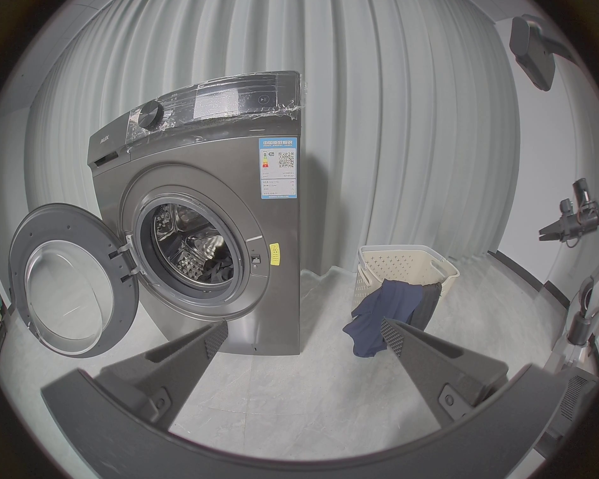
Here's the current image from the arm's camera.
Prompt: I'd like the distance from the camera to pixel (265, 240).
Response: 34.0 centimeters

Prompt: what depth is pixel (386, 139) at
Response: 74.8 centimeters

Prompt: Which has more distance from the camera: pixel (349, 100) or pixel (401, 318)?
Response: pixel (349, 100)

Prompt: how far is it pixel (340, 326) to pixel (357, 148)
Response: 89.2 centimeters

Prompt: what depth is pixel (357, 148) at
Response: 76.7 centimeters

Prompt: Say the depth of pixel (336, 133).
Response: 70.3 centimeters

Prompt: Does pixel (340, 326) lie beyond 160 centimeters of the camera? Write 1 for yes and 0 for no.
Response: 0

